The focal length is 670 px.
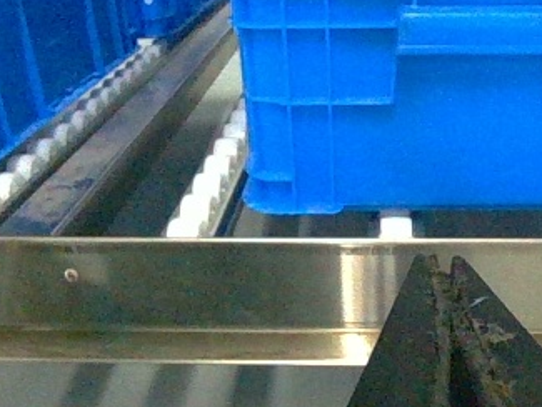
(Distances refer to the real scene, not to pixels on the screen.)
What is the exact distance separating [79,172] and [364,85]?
0.809 ft

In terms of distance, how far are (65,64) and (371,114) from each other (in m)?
0.408

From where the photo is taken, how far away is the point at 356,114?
424 mm

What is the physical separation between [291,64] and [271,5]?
3.8 centimetres

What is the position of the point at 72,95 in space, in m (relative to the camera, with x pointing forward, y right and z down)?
(0.713, -0.202, -0.112)

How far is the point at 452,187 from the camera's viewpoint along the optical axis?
0.443 m

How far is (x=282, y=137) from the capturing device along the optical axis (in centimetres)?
44.1

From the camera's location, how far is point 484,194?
44.4 cm

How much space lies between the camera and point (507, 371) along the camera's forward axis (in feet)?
0.240

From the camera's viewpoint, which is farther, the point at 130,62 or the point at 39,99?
the point at 130,62

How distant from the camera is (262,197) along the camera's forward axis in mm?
465

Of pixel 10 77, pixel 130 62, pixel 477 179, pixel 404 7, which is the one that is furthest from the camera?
pixel 130 62

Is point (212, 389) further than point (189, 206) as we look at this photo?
Yes

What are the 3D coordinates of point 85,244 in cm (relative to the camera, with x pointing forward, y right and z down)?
(43.1, -11.2, 2.4)

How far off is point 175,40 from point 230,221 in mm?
524

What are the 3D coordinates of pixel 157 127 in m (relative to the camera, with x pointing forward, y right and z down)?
(0.655, -0.107, -0.074)

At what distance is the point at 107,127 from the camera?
61.7 centimetres

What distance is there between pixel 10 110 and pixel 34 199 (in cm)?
13.8

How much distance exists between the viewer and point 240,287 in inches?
16.81

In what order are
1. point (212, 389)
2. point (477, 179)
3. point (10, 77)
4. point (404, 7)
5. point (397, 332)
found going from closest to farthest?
point (397, 332)
point (404, 7)
point (477, 179)
point (10, 77)
point (212, 389)

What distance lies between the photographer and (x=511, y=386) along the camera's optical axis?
0.234 ft

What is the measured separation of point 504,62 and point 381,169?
107mm

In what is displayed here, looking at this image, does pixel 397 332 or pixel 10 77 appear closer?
pixel 397 332
